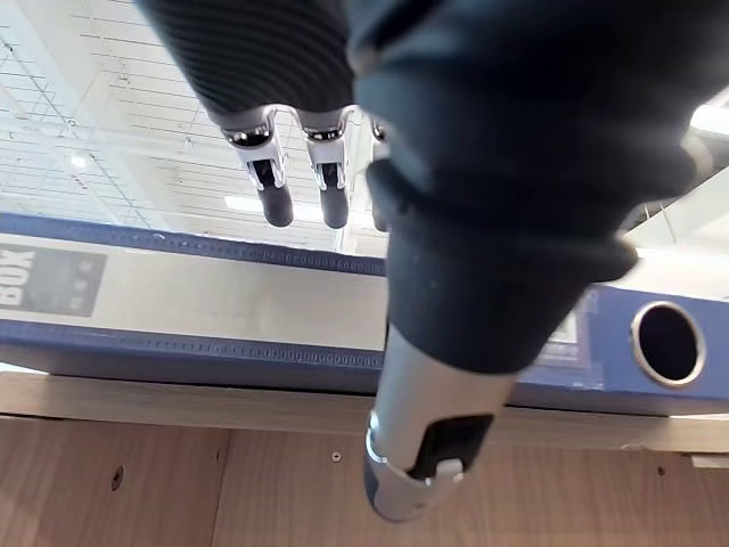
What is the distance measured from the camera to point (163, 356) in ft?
0.322

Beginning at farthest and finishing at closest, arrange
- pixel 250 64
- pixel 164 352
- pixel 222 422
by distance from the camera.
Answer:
pixel 222 422
pixel 164 352
pixel 250 64

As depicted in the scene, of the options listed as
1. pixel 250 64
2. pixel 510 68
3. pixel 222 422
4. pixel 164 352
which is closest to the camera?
pixel 510 68

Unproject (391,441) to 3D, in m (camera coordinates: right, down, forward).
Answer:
(0.003, 0.033, 0.072)

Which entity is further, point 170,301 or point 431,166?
point 170,301

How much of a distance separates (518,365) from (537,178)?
0.101 ft

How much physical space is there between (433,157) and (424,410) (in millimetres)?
44

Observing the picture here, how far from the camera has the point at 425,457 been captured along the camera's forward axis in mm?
71

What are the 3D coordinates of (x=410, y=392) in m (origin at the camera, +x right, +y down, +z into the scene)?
(0.007, 0.020, 0.063)

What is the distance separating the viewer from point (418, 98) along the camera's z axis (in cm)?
4.1

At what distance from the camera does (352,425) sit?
14.2cm

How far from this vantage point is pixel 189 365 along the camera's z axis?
0.108 m

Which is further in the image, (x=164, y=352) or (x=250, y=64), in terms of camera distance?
(x=164, y=352)

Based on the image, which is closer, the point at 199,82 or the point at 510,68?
the point at 510,68

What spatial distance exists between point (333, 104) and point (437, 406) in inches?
2.81

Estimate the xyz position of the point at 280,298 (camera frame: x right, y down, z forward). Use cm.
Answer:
(-2.9, 0.4, 10.6)

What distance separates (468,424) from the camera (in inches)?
2.51

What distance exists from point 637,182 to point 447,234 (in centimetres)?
2.3

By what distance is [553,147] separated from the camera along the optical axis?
0.038m

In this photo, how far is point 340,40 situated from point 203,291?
0.076 m

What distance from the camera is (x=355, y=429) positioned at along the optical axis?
14.1cm

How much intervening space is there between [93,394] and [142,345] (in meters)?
0.069

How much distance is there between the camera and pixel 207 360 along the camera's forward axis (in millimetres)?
100
